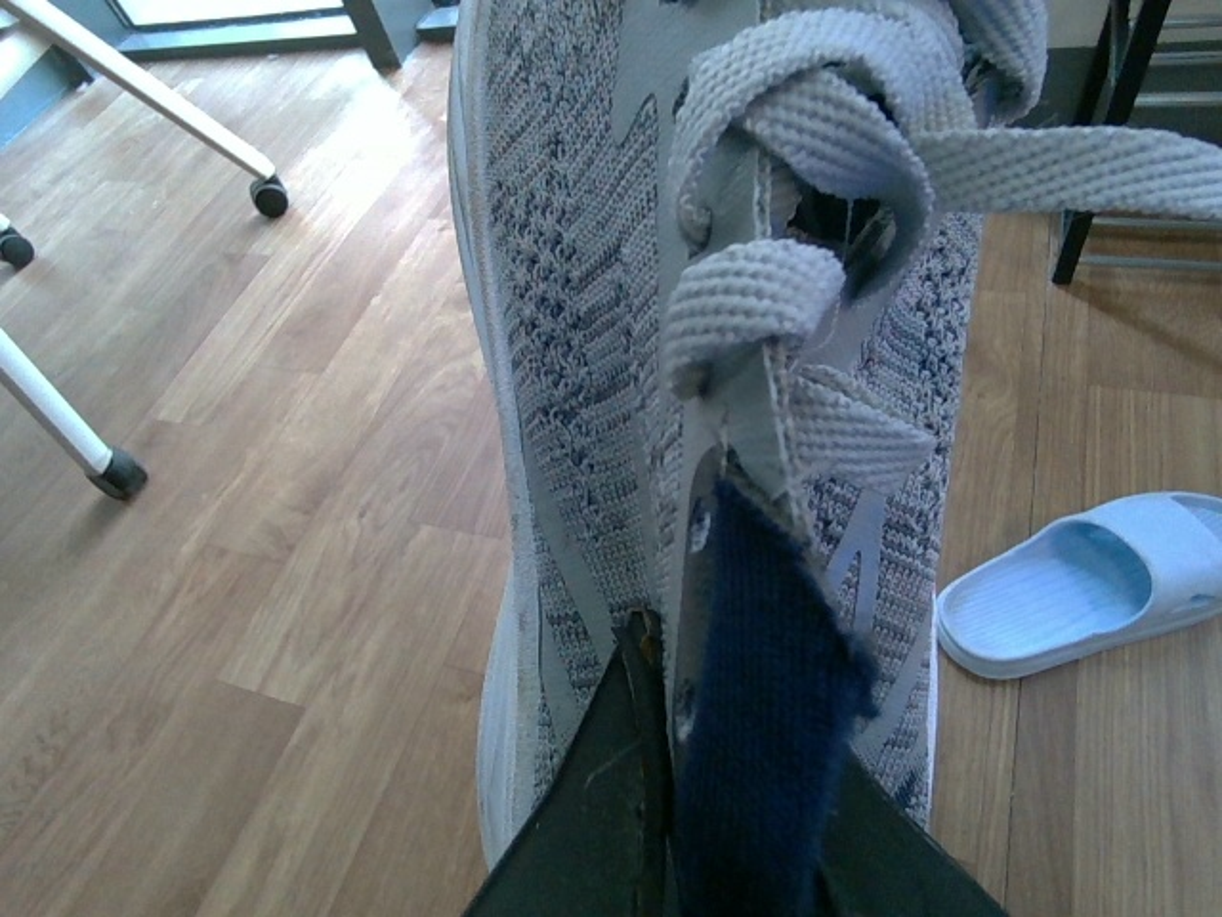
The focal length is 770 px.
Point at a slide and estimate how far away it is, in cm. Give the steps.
Pixel: (1077, 602)
Edge pixels: (1063, 517), (1104, 650)
Apparent span = sqrt((1104 - 1063)^2 + (650 - 517)^2) = 139 px
True span ≈ 10.8 cm
Depth = focal length * true span / apparent span = 770 * 10.8 / 139 = 59.8 cm
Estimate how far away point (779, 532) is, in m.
0.061
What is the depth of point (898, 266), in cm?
7.3
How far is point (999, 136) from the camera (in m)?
0.069
